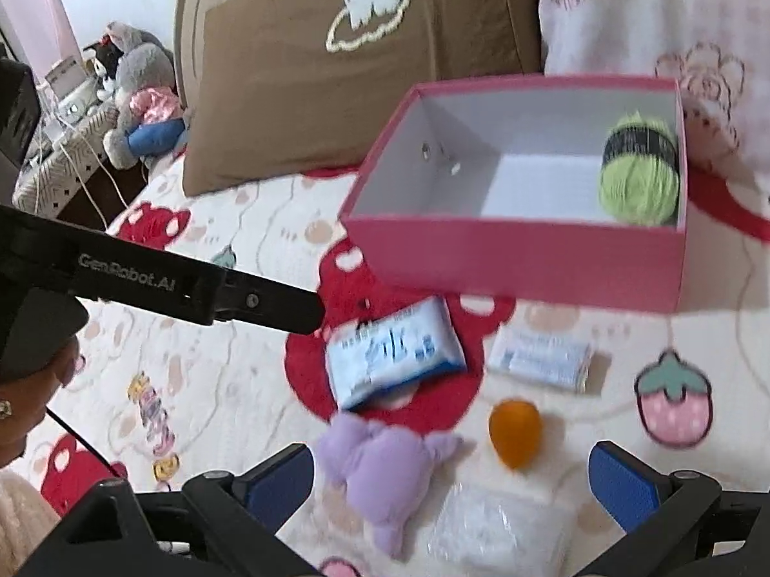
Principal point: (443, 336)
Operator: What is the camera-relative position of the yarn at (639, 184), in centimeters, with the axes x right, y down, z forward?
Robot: (16.3, -13.6, 37.6)
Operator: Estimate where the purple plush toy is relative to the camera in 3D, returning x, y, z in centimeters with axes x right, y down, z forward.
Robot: (-4.7, 9.1, 34.4)
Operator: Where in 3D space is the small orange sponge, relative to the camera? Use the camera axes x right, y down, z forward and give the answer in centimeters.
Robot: (4.6, 5.9, 33.8)
